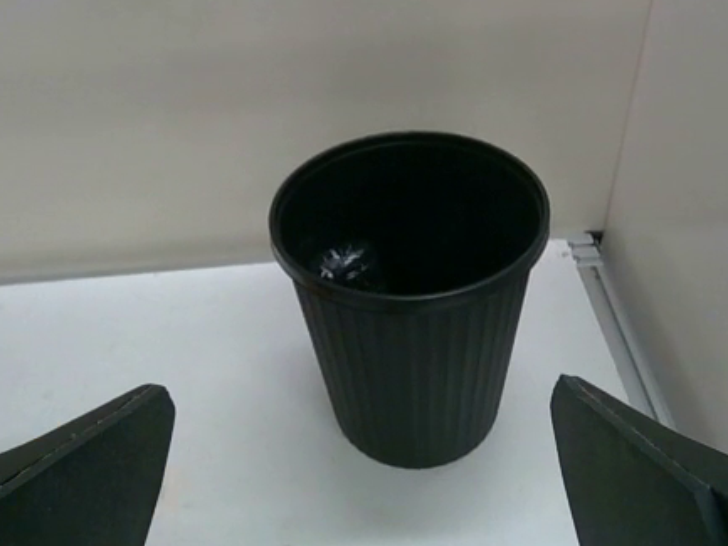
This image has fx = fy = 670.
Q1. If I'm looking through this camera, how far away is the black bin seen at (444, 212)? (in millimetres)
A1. 673 mm

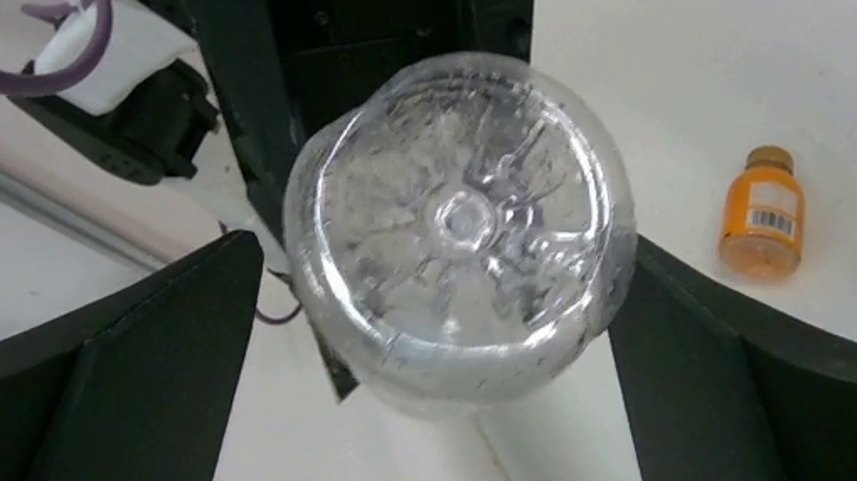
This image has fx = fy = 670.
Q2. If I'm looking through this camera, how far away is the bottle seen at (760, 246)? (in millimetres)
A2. 543 mm

